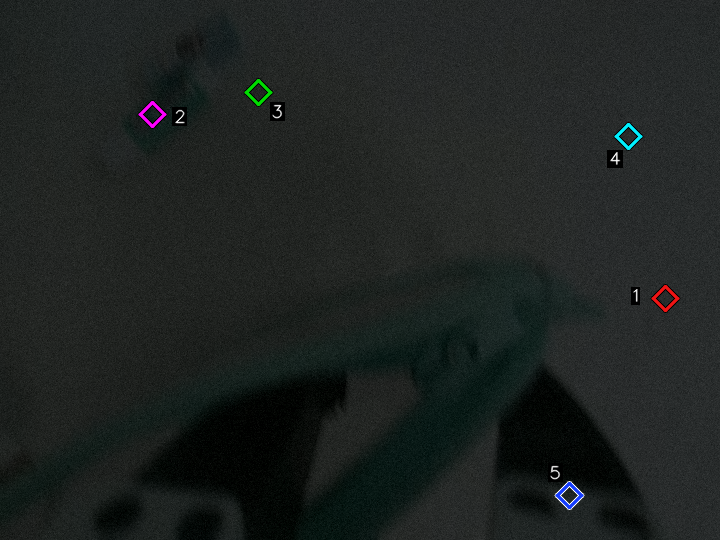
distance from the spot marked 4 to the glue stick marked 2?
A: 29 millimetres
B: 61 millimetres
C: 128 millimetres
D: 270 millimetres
D: 270 millimetres
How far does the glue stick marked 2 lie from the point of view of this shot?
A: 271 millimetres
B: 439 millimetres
A: 271 millimetres
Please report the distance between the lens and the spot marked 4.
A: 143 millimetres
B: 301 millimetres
B: 301 millimetres
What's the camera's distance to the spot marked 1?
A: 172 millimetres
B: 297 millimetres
B: 297 millimetres
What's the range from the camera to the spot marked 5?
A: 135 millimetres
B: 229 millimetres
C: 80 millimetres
C: 80 millimetres
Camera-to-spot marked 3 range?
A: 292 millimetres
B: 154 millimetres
A: 292 millimetres
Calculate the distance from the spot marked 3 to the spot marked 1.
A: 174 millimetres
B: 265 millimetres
B: 265 millimetres
